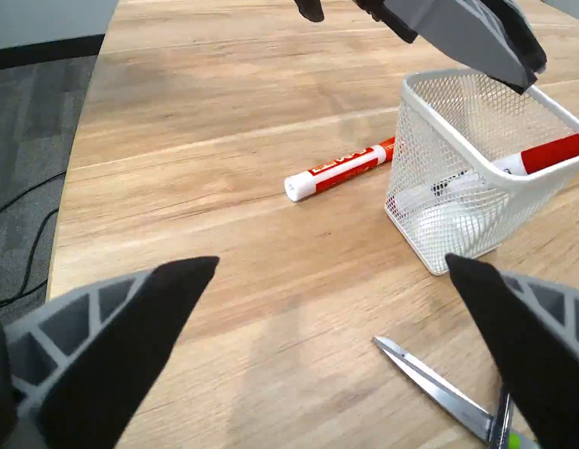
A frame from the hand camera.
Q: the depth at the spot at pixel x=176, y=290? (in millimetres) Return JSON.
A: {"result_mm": 102}
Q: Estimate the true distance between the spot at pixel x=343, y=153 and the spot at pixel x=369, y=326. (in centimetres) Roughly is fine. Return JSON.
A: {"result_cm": 16}
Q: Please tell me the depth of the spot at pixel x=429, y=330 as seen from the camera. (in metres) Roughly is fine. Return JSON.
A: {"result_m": 0.23}
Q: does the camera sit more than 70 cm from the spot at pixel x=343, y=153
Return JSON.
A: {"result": false}
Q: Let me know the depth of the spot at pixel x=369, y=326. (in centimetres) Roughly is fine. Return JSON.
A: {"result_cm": 23}
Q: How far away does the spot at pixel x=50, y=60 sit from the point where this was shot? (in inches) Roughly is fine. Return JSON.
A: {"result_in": 69}
